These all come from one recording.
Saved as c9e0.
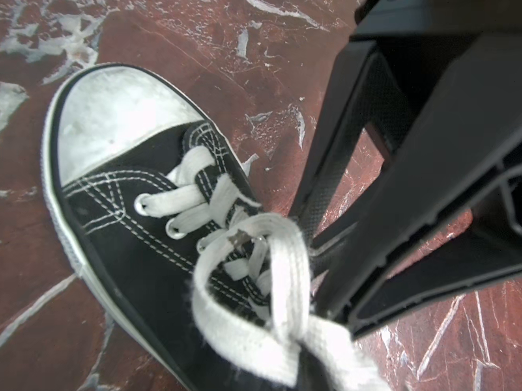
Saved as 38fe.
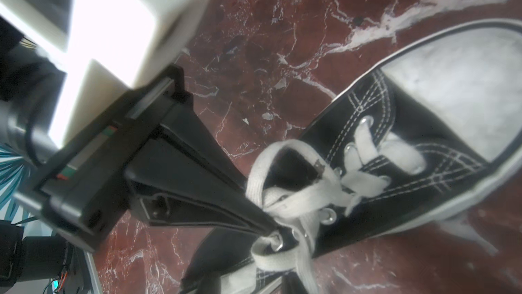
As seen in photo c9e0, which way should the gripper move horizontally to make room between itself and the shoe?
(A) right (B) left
A
